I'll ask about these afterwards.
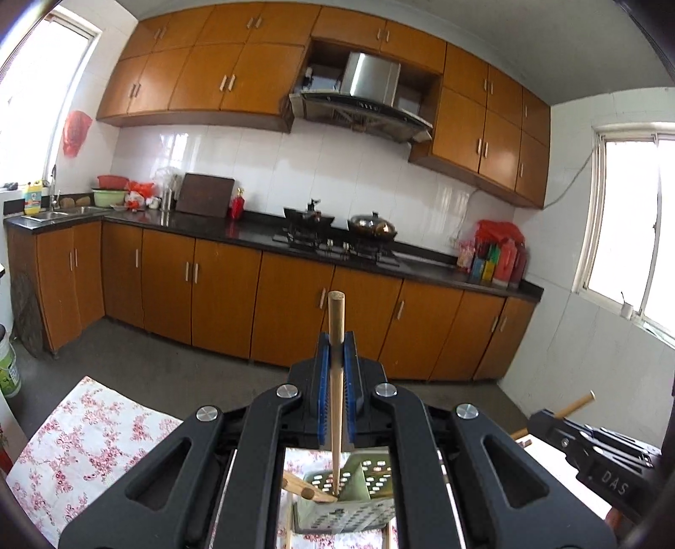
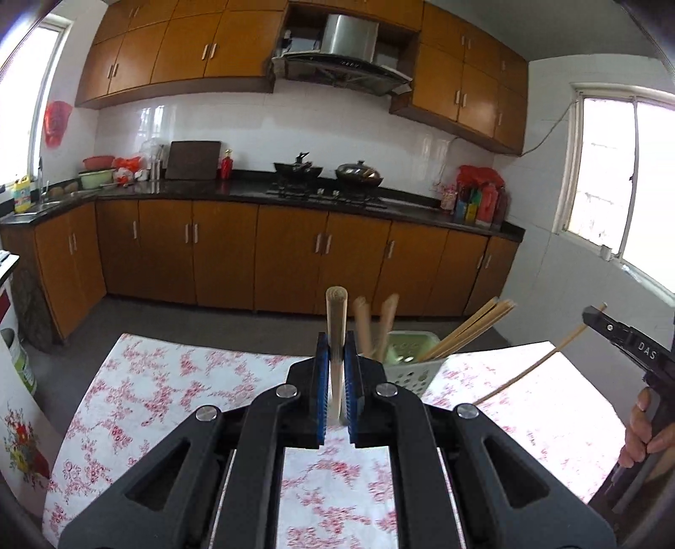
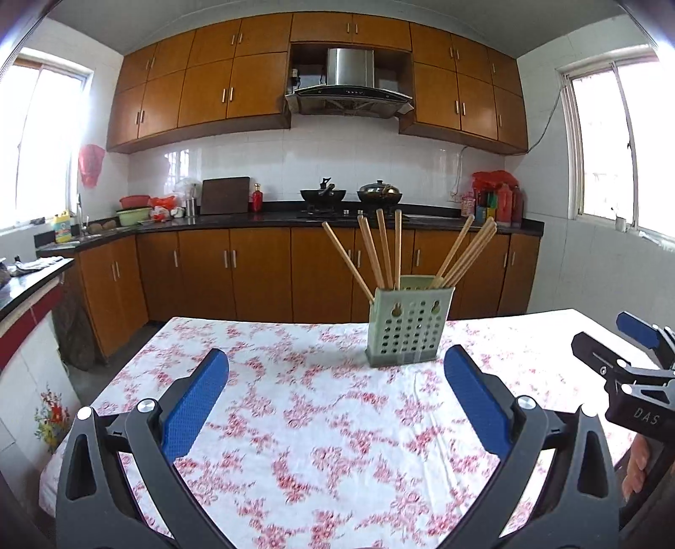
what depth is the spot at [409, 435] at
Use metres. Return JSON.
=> {"answer_m": 0.27}
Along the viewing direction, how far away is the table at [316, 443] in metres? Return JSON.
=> {"answer_m": 0.26}
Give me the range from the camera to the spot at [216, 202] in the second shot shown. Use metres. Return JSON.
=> {"answer_m": 1.23}
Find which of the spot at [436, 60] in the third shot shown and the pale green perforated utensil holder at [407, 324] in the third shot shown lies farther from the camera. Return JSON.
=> {"answer": "spot at [436, 60] in the third shot shown"}
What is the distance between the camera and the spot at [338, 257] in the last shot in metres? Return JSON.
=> {"answer_m": 1.54}
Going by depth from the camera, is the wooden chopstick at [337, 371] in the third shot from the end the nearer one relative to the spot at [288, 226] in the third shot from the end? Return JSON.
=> {"answer": true}
